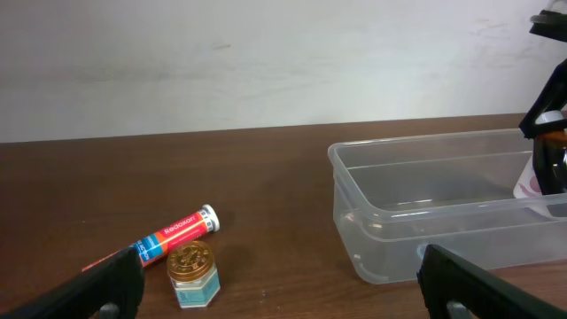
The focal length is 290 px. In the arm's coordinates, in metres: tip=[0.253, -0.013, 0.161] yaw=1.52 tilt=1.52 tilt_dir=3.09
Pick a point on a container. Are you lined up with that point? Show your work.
Container: at (423, 186)
Where the gripper would land if it went straight down: below the image
Gap right in the image ≈ 0.181 m
Gap up in the image ≈ 0.245 m
Image right, in the arm's axes = (cos(yaw), sin(yaw)) = (cos(1.52), sin(1.52)) = (0.051, 0.999)
Image up, in the arm's axes = (-sin(yaw), cos(yaw)) = (-0.999, 0.051)
Move = gap right · image right + gap up · image up = 0.181 · (0.051, 0.999) + 0.245 · (-0.999, 0.051) = (-0.236, 0.193) m
Goal = tip + move = (0.253, -0.013) + (-0.236, 0.193) = (0.017, 0.180) m
Distance to move = √((-0.236)² + 0.193²) = 0.305 m
Lined up (within 0.02 m)? 0.305 ≥ 0.02, so no
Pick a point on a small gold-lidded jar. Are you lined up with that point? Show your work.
Small gold-lidded jar: at (191, 268)
Where the gripper would land if it went straight down: below the image
Gap right in the image ≈ -0.078 m
Gap up in the image ≈ 0.100 m
Image right, in the arm's axes = (cos(yaw), sin(yaw)) = (cos(1.52), sin(1.52)) = (0.051, 0.999)
Image up, in the arm's axes = (-sin(yaw), cos(yaw)) = (-0.999, 0.051)
Move = gap right · image right + gap up · image up = -0.078 · (0.051, 0.999) + 0.100 · (-0.999, 0.051) = (-0.104, -0.073) m
Goal = tip + move = (0.253, -0.013) + (-0.104, -0.073) = (0.149, -0.086) m
Distance to move = √((-0.104)² + (-0.073)²) = 0.127 m
Lined up (within 0.02 m)? 0.127 ≥ 0.02, so no
